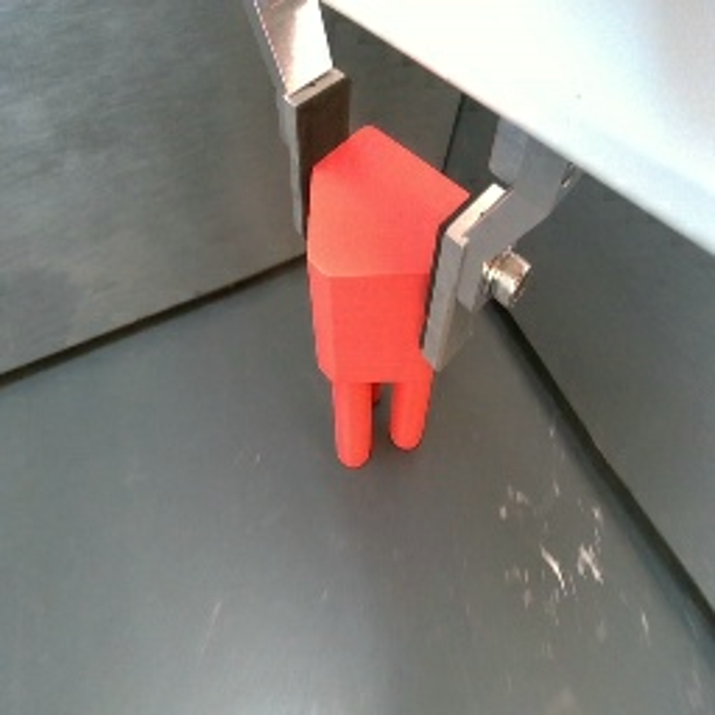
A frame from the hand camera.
Question: I'd like the distance from the camera to the surface at <314, 62>.
A: 59 mm
B: 90 mm
C: 139 mm
Answer: C

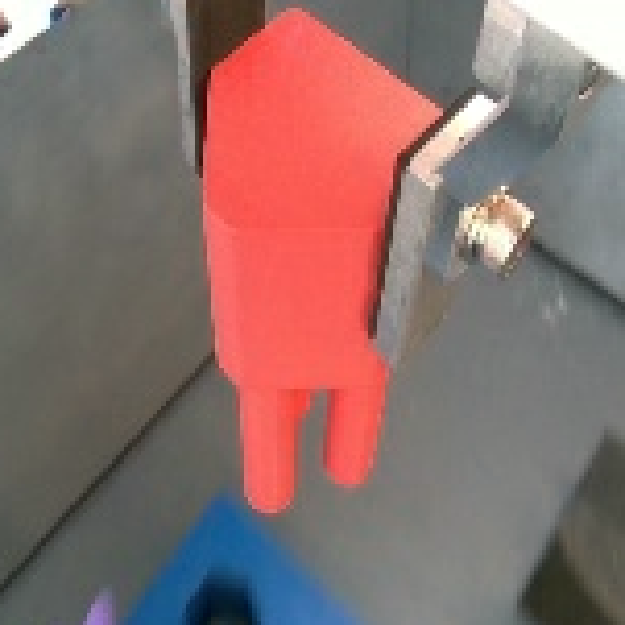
Question: I'd like the distance from the camera to the surface at <200, 333>.
A: 488 mm
B: 899 mm
Answer: A

